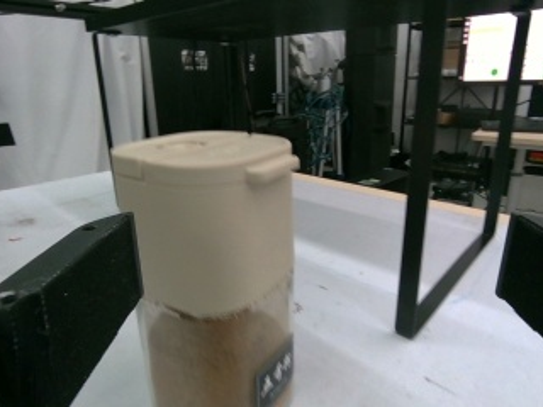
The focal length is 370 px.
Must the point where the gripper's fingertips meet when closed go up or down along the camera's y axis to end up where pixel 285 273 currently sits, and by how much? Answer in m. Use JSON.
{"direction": "down", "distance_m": 0.022}

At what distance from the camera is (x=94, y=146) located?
6.037ft

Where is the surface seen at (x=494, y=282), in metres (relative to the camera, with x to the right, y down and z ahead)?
(0.168, 0.059, 0.270)

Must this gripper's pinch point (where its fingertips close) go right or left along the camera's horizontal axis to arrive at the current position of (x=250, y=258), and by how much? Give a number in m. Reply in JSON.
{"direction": "left", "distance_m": 0.020}

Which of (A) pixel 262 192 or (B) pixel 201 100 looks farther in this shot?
(B) pixel 201 100

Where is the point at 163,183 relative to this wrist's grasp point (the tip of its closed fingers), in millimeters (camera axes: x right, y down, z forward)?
(-46, -12, 3)

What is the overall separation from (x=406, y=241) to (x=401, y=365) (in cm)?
6.7

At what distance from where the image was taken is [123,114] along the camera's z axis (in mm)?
1835

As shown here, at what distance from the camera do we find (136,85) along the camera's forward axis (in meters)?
1.864

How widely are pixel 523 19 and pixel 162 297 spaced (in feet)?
1.220

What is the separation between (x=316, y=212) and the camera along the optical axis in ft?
1.401

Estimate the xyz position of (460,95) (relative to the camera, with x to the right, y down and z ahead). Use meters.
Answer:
(1.535, -0.874, 2.922)

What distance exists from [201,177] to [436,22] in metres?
0.133

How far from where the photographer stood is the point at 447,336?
0.713ft

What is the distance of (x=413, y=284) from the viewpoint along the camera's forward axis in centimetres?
20.7

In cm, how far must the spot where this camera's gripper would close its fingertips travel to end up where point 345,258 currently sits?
21.6

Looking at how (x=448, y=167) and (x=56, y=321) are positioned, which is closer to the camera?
(x=56, y=321)

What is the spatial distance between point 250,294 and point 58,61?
193.5 centimetres

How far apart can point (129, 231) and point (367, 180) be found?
175.6 cm

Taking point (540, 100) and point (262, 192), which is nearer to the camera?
point (262, 192)

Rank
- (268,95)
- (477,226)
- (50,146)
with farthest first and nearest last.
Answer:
(268,95) > (50,146) > (477,226)

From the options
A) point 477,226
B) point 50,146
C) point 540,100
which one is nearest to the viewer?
point 477,226

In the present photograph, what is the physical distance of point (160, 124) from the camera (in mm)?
2036

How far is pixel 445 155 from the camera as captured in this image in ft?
9.722

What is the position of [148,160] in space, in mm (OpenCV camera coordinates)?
(-38, -13, 116)

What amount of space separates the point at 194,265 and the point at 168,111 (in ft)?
6.828

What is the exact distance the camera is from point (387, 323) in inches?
9.14
